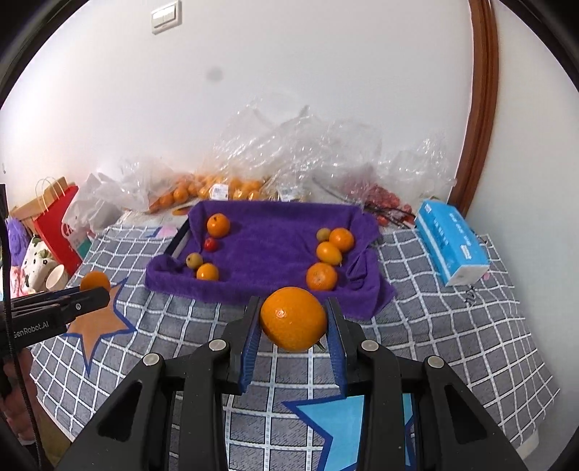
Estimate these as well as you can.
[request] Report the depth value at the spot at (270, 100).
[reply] ~433 millimeters
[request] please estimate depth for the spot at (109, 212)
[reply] ~508 millimeters
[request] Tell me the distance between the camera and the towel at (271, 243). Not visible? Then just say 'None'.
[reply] ~379 millimeters
